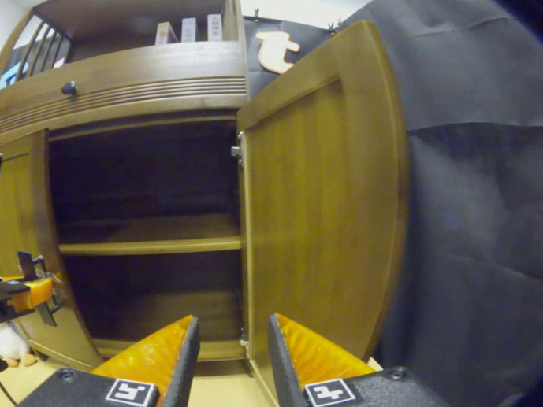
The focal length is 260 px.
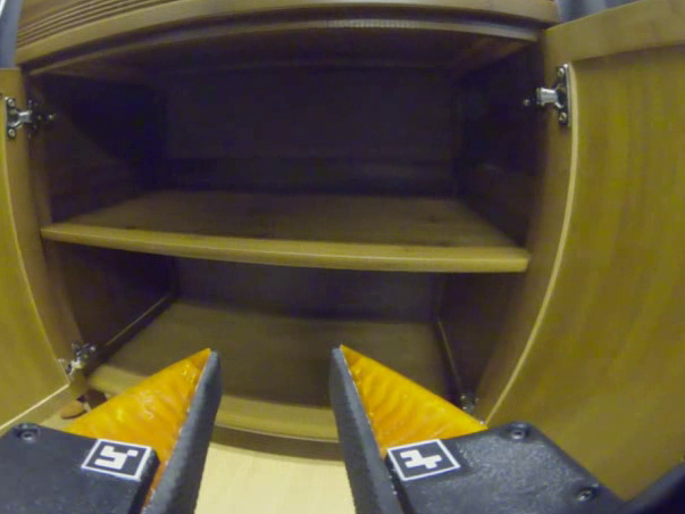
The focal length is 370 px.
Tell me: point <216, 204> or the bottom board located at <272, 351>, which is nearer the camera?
Point <216, 204>

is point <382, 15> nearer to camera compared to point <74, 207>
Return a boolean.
True

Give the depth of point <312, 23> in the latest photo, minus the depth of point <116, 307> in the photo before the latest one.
-12.7 inches

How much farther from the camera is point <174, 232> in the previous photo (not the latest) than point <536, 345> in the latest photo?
6.0 inches

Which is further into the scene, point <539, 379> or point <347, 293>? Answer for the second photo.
Point <347, 293>

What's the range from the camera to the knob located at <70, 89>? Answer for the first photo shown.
Roughly 10.6 inches

